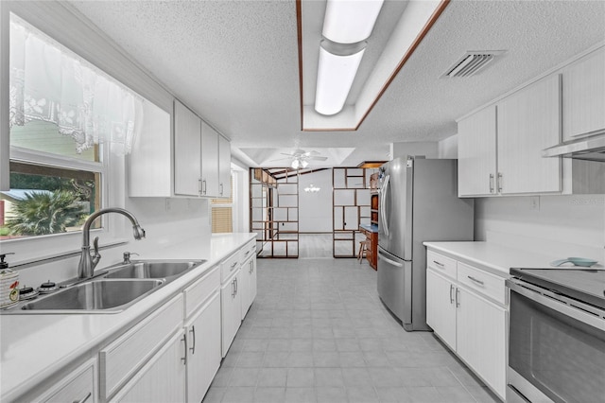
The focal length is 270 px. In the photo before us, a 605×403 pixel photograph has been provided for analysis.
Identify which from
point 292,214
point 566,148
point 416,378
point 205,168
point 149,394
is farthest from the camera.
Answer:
point 292,214

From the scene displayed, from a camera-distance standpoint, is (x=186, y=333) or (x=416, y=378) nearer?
(x=186, y=333)

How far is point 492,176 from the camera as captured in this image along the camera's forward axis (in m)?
2.37

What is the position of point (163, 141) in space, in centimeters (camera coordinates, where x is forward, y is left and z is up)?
(217, 110, 48)

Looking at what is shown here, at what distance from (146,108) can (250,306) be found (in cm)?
248

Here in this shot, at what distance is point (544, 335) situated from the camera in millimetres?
1418

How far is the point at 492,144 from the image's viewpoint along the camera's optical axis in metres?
2.39

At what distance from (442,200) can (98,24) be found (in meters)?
3.12

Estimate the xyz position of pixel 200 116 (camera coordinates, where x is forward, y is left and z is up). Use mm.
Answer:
(2852, 1060, 882)

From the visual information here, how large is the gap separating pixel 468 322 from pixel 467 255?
0.51 metres

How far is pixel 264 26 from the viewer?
142 cm

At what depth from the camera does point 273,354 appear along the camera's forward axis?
2.44 m

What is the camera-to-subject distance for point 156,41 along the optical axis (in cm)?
153

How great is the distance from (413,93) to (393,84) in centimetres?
28

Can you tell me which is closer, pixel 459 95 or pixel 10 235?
pixel 10 235

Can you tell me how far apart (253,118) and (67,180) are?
1.76 metres

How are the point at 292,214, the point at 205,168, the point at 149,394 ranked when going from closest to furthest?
the point at 149,394 < the point at 205,168 < the point at 292,214

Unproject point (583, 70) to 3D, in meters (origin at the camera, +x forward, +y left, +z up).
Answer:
(1.62, -1.67, 0.78)

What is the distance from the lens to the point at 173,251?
242cm

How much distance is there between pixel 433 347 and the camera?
2570 millimetres

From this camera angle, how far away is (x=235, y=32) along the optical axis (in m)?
1.47

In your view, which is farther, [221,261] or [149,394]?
[221,261]

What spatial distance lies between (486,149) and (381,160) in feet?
13.1
